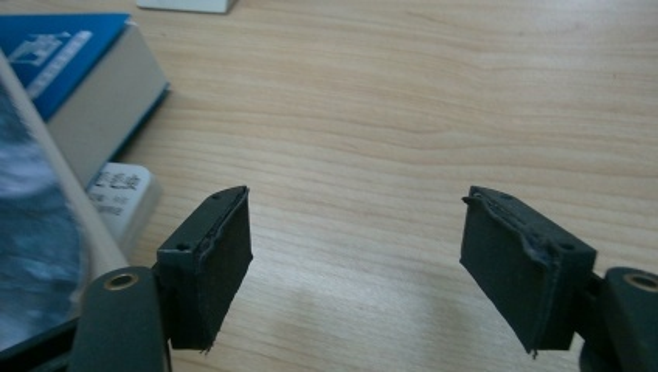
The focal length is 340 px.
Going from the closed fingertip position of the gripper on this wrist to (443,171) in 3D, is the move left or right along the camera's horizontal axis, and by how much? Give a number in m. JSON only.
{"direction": "right", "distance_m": 0.042}

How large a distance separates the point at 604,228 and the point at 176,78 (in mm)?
230

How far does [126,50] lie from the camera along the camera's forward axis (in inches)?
6.46

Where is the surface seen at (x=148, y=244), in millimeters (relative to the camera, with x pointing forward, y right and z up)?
(148, -79, -26)

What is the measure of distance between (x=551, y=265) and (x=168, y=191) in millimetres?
155

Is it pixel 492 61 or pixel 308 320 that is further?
pixel 492 61

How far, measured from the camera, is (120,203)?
0.482 feet

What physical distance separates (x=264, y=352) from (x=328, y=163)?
0.084m

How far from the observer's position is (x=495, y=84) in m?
0.173

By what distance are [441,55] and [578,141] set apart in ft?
0.271

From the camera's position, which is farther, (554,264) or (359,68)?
(359,68)

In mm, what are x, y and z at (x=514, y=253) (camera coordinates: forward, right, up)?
(74, 41, -15)

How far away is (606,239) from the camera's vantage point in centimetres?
12.6

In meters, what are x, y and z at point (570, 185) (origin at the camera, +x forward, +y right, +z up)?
(0.139, 0.101, 0.000)

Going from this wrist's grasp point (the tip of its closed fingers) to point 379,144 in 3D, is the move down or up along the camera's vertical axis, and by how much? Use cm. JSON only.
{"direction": "up", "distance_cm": 2.6}

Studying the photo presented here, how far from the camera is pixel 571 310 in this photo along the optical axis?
0.210 feet

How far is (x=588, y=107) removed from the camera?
0.159 meters

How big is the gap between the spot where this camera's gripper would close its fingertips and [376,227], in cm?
3.1

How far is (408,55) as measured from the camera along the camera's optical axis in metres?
0.193

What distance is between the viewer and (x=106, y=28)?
16.0 cm

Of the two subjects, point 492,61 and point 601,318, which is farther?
point 492,61

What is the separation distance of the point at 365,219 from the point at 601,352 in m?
0.091

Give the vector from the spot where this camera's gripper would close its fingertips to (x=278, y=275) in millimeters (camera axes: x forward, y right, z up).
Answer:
(22, -29, -29)

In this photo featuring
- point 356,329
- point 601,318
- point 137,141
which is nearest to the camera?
point 601,318

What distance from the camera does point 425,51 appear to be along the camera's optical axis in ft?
0.631

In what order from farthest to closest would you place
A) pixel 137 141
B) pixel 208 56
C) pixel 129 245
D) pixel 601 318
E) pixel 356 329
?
pixel 208 56, pixel 137 141, pixel 129 245, pixel 356 329, pixel 601 318

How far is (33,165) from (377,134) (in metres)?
0.134
